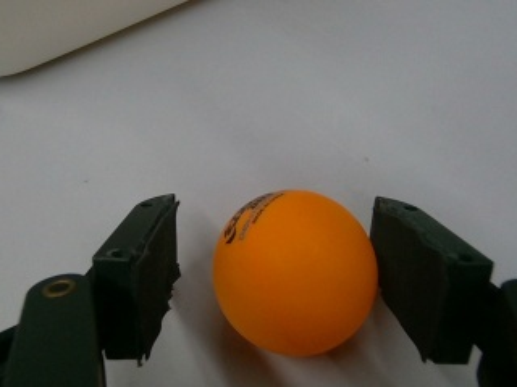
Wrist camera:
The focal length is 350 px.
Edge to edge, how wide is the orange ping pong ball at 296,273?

3.8 cm

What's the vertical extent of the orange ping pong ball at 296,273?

3.8 cm

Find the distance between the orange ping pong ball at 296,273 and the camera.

7.3 cm

